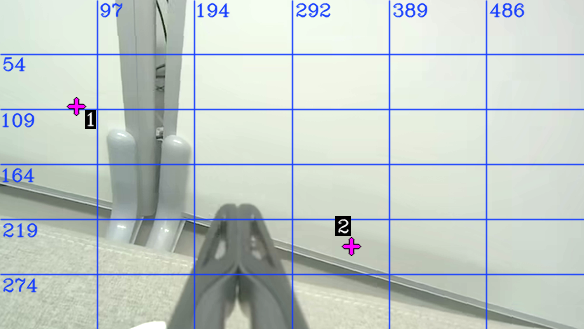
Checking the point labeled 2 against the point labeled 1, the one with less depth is the point labeled 1.
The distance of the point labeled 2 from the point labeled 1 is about 43.6 centimetres.
